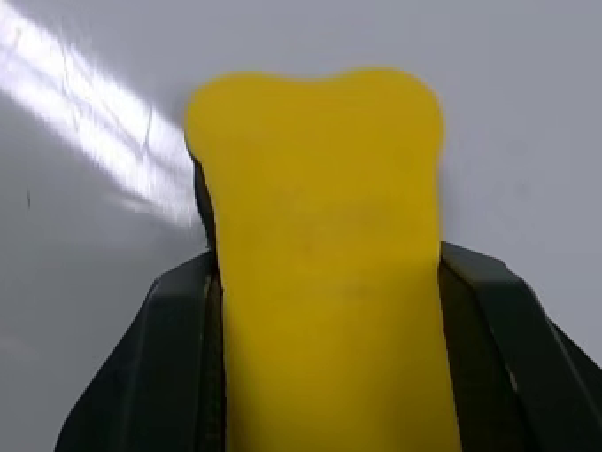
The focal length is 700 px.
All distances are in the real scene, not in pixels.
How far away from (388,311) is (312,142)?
0.026 m

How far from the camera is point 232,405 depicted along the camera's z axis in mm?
84

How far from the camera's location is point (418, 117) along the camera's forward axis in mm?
101

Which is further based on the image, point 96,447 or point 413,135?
point 413,135

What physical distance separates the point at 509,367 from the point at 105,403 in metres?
0.040

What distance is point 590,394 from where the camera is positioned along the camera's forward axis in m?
0.069

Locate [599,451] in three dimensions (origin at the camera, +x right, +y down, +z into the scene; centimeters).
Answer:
(2.7, 2.0, 6.5)

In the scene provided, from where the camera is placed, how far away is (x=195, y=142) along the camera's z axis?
96 mm

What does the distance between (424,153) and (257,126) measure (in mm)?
24

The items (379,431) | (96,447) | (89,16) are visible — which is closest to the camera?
(96,447)

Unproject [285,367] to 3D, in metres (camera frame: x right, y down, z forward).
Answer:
(-0.002, 0.017, 0.086)

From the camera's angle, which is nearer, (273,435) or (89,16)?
(273,435)

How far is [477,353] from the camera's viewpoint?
7.9 cm

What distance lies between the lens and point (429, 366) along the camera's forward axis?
0.087 m

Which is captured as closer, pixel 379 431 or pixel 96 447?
pixel 96 447

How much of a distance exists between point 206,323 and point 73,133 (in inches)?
2.90

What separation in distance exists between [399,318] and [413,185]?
19 millimetres

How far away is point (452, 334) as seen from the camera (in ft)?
0.285

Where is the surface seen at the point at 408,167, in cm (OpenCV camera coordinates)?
(1.5, -0.8, 9.8)

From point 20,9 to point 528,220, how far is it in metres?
0.111

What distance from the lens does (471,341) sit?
81 millimetres

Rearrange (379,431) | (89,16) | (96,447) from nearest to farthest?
(96,447) < (379,431) < (89,16)

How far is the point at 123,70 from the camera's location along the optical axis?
14.0cm
